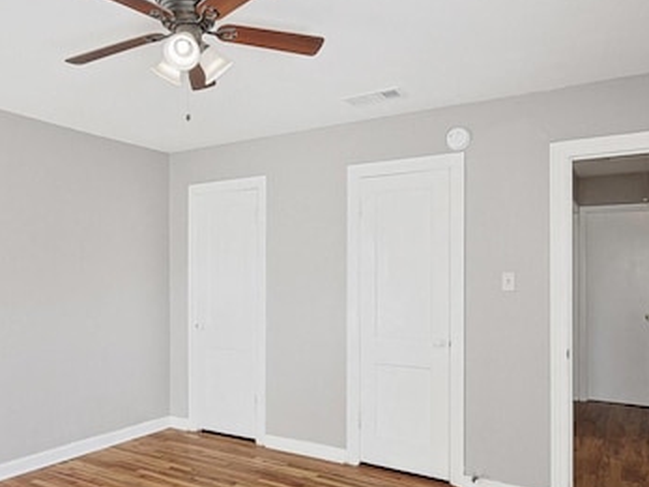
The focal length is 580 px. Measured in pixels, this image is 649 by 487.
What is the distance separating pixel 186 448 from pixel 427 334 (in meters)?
2.17

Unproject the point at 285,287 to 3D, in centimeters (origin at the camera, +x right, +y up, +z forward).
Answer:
(-34, -37, 475)

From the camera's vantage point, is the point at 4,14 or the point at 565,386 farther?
the point at 565,386

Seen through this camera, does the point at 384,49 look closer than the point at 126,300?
Yes

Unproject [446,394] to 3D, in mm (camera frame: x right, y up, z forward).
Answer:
(811, -1043, 4095)

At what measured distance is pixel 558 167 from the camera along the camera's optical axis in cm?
386

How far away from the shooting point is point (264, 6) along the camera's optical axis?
2595 millimetres

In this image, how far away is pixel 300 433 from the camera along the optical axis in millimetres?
4607

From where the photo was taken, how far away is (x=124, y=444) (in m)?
4.61

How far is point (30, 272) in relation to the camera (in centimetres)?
399

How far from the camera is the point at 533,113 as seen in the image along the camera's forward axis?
13.0ft

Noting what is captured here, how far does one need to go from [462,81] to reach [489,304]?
1.42 metres

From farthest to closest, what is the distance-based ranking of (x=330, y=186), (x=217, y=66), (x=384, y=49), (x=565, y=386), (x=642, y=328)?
1. (x=642, y=328)
2. (x=330, y=186)
3. (x=565, y=386)
4. (x=384, y=49)
5. (x=217, y=66)

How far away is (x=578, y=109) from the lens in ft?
12.6

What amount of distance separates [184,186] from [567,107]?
3126 millimetres

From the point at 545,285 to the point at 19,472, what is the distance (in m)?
3.78

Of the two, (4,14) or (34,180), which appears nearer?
(4,14)

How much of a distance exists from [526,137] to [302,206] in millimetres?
1669

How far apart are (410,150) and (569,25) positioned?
1492mm

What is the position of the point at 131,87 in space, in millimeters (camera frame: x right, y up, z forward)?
(-1192, 958, 3487)

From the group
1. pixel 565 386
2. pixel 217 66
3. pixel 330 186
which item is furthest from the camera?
pixel 330 186

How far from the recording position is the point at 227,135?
4817mm

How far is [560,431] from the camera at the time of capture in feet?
12.3
